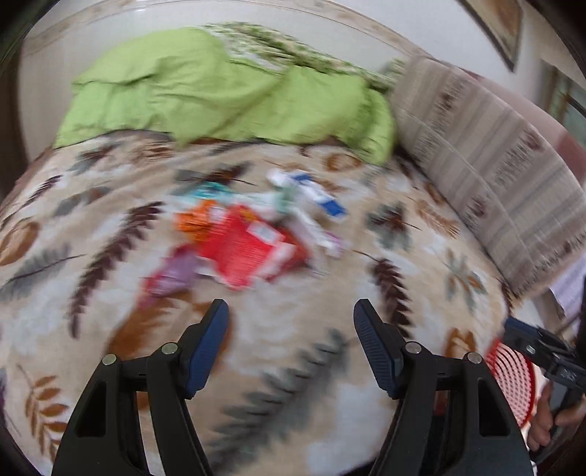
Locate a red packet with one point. (244, 253)
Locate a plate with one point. I don't see the plate anywhere in the frame.
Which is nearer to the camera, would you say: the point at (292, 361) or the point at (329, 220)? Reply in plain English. The point at (292, 361).
